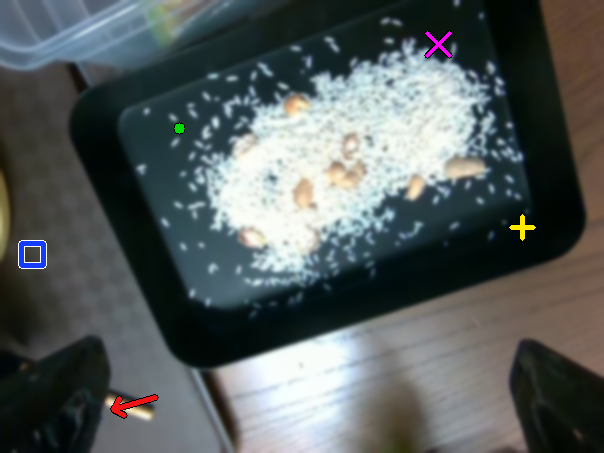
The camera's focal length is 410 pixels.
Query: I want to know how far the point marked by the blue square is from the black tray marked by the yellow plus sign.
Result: It comes to 0.349 m.
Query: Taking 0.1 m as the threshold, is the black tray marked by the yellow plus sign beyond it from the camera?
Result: Yes
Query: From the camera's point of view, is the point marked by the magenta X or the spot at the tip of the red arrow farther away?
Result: I think the spot at the tip of the red arrow.
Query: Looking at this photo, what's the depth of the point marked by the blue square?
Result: Somewhere near 0.294 m.
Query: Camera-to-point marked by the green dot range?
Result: I'd estimate 0.273 m.
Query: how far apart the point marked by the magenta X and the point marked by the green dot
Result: approx 0.177 m
